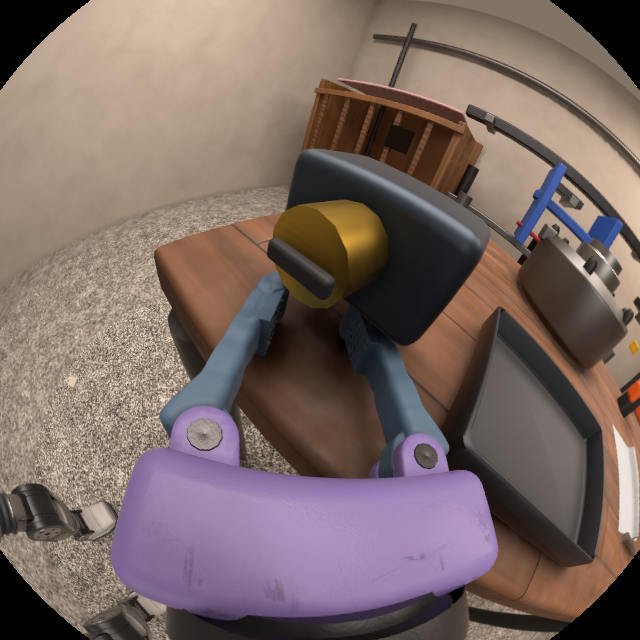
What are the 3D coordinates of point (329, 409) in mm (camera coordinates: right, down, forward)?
(5, 44, 112)

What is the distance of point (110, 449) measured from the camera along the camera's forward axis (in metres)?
0.537

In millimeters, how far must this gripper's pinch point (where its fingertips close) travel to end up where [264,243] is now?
94

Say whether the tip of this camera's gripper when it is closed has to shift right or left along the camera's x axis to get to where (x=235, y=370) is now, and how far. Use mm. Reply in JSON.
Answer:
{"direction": "left", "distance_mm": 26}

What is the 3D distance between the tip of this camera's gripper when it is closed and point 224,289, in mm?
63

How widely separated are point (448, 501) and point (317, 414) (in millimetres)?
78

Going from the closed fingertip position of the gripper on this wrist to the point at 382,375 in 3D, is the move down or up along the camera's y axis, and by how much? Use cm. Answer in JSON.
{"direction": "down", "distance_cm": 3.2}

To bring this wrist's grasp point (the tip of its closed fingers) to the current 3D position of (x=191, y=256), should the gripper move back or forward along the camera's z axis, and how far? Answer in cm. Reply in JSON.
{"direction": "forward", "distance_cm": 2.5}

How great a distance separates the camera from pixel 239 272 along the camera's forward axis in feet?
0.529

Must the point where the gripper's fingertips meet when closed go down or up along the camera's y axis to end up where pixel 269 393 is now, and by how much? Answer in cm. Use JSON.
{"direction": "down", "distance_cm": 4.4}

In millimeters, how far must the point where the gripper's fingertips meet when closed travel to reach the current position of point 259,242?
96

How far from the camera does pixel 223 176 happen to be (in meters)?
1.909

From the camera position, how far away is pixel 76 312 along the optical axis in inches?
31.96

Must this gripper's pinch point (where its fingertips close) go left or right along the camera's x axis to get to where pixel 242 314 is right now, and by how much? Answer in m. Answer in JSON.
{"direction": "left", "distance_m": 0.030}

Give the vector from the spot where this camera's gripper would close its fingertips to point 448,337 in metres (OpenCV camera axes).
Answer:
(0.107, 0.023, 0.038)

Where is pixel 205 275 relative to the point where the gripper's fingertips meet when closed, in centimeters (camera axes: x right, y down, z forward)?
(-7.8, -2.3, 1.5)

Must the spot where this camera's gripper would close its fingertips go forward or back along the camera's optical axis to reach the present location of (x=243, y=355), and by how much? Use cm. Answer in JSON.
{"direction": "back", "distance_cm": 5.5}

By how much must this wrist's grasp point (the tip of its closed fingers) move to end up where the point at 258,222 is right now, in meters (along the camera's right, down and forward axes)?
(-0.059, -0.089, 0.081)

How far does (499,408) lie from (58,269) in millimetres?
2196

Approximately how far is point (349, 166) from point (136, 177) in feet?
7.233
